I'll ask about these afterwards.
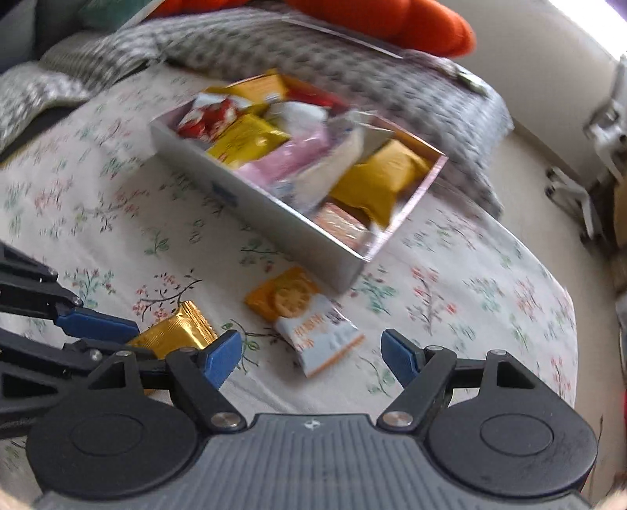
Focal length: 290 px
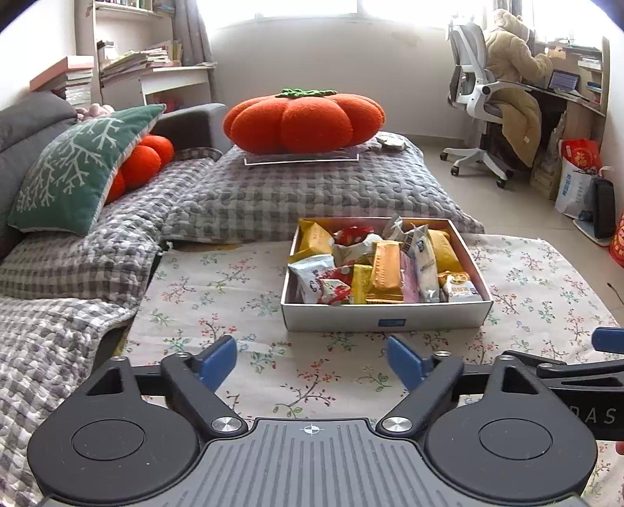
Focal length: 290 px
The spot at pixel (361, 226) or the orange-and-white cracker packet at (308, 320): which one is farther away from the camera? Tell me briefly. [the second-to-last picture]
the spot at pixel (361, 226)
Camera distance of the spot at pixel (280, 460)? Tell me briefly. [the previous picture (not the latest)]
That's 0.045 metres.
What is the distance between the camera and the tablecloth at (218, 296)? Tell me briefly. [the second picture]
0.388 metres or so.
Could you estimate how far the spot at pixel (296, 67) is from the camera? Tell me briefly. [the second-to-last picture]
0.332 metres from the camera.
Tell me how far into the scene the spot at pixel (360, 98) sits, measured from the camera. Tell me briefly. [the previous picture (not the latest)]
It's roughly 0.315 metres from the lens.
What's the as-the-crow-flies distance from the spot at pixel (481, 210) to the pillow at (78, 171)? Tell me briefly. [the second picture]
1.547 metres
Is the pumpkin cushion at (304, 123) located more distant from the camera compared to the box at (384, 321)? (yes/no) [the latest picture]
Yes.
